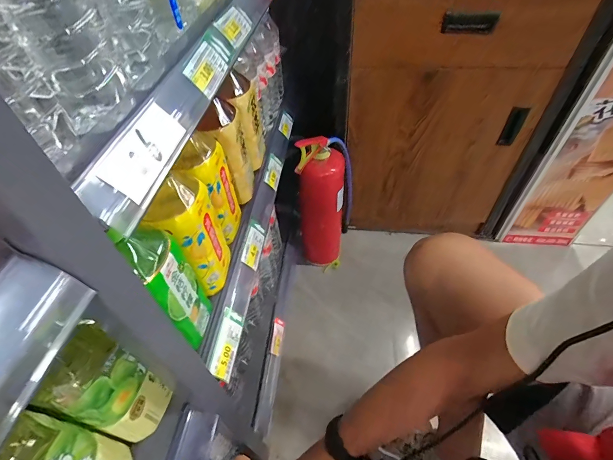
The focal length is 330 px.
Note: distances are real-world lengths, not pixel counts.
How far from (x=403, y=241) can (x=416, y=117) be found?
0.428m

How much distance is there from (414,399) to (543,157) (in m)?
0.768

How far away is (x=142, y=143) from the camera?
0.830 feet

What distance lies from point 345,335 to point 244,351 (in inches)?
11.06

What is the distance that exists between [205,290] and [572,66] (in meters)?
0.809

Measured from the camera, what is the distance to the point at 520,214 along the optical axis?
992 mm

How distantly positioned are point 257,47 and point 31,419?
67.2 cm

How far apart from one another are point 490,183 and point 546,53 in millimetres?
339

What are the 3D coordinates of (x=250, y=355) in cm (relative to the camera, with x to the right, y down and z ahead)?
(-13.3, 29.8, 78.3)

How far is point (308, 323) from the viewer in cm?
90.1

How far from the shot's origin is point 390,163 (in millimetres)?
975

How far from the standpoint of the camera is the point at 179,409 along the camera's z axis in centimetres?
38.8

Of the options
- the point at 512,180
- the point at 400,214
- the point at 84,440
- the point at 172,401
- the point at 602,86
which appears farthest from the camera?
the point at 400,214

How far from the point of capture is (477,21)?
0.652m

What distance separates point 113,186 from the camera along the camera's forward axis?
223 millimetres

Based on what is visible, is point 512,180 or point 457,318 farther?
point 512,180

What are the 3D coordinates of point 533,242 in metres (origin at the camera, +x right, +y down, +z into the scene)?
(0.743, 0.040, 1.084)

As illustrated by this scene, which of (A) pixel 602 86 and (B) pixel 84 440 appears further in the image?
(A) pixel 602 86

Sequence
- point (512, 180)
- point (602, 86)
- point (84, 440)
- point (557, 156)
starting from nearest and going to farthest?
point (84, 440) → point (602, 86) → point (557, 156) → point (512, 180)

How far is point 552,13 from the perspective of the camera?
0.637m

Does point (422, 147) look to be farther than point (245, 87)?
Yes

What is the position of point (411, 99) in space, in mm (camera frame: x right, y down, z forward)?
(262, -324, 825)

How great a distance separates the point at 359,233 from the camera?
113.9 cm
